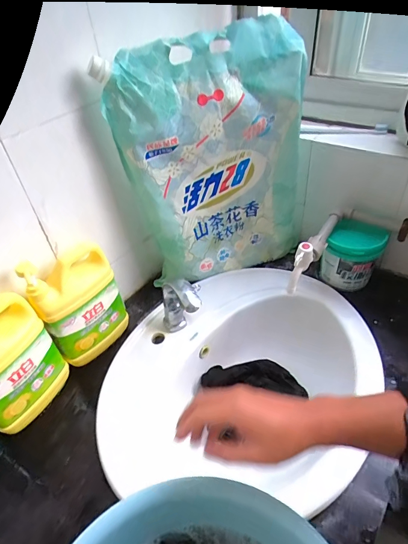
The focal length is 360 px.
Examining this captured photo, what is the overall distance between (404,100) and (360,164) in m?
0.146

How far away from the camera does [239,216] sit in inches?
31.22

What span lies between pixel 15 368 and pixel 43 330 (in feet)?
0.230

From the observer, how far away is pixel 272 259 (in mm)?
878

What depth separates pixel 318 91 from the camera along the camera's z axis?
783mm

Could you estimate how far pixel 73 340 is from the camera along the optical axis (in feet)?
2.105

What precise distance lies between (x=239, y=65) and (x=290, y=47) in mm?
89

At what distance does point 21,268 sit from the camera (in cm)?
53.5

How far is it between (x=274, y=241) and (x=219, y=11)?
0.503 m

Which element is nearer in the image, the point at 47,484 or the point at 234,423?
the point at 234,423

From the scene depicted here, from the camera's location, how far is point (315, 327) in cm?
75.7

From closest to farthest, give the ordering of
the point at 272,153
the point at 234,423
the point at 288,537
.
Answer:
the point at 234,423 < the point at 288,537 < the point at 272,153

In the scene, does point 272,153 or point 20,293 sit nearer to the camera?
point 20,293

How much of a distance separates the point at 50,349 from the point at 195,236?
35.0cm

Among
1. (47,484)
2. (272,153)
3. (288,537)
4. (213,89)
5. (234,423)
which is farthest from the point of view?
(272,153)

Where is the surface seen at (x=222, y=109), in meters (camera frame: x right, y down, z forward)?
(0.032, -0.281, 0.621)

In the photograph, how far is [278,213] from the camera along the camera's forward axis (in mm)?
797

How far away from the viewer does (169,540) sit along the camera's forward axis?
45.3 centimetres

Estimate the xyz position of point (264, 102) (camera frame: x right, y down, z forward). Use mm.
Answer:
(108, -305, 644)

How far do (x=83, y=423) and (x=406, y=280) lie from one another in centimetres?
70.8

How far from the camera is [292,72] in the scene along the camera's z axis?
2.064 feet

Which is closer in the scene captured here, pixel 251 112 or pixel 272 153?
pixel 251 112

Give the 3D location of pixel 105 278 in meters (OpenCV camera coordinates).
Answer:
(-0.175, 0.011, 0.639)
